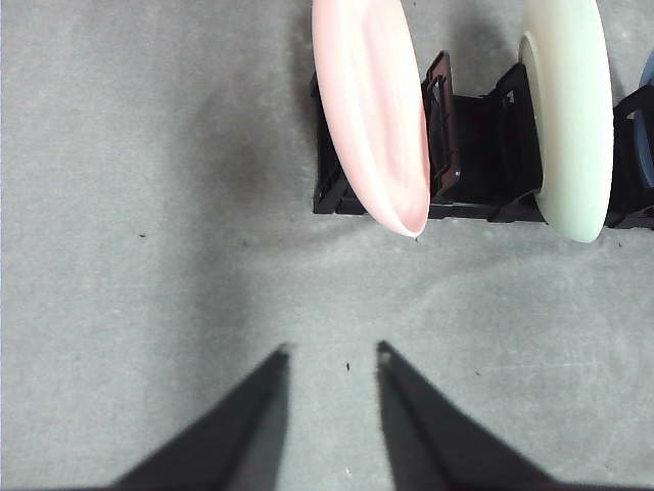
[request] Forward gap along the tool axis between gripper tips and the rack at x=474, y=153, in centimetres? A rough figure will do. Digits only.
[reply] 32
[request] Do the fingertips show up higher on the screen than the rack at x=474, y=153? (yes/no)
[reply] no
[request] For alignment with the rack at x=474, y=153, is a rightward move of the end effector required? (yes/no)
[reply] yes
